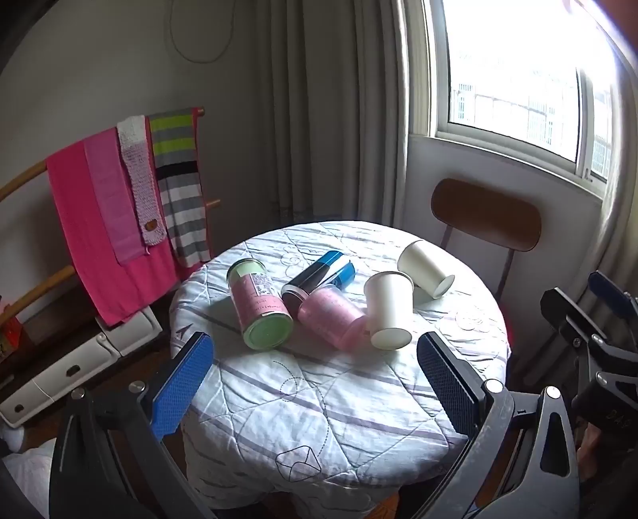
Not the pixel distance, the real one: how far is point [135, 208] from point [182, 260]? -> 34.0 cm.
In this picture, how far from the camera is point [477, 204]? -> 72.4 cm.
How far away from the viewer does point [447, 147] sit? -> 78.7 cm.
